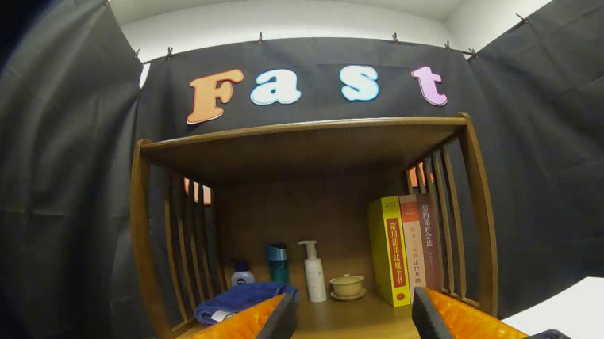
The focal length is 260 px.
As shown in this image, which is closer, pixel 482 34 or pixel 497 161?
pixel 497 161

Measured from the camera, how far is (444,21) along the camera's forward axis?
2406mm

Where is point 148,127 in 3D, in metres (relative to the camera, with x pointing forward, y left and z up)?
(1.189, 0.821, 0.272)

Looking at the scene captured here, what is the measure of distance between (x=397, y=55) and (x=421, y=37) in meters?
0.80

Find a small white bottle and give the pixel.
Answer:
[242,272]

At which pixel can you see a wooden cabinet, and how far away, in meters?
[312, 135], 0.470 meters

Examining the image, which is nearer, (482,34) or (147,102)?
(147,102)

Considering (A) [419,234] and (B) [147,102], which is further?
(B) [147,102]

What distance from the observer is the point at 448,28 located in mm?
2310

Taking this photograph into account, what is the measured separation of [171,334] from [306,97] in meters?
1.31

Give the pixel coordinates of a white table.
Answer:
[582,318]

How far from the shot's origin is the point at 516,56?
120.3 centimetres

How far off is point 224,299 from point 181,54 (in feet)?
5.58

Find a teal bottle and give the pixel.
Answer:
(278, 262)

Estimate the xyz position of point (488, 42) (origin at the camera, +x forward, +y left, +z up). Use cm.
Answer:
(164.7, -159.4, 142.8)

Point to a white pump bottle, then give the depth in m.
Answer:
(314, 270), 0.660 m

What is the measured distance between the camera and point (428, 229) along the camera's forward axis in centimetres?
53.7

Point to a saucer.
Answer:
(348, 298)

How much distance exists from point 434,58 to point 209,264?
2.10 m

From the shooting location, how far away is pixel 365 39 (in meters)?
1.68

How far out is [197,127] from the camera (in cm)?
123.7

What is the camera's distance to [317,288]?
643mm

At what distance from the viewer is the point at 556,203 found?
861 mm
